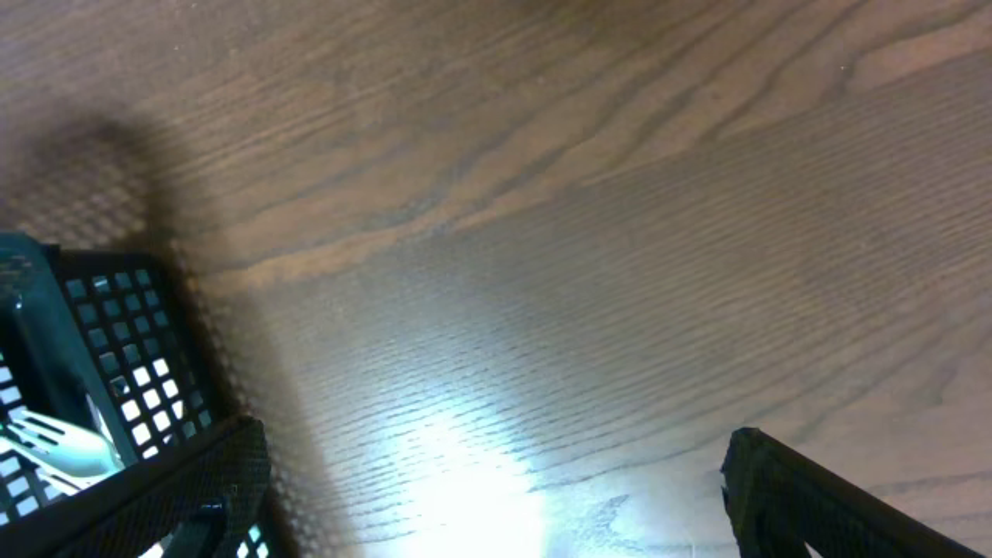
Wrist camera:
What side-to-side motion aligns the claw with the black basket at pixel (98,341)?
A. right 7.2 inches B. left 7.2 inches
B. left 7.2 inches
Looking down the gripper's axis, how far ahead of the tips is the black basket?
A. 3.2 inches B. 7.4 inches C. 2.1 inches D. 4.8 inches
D. 4.8 inches
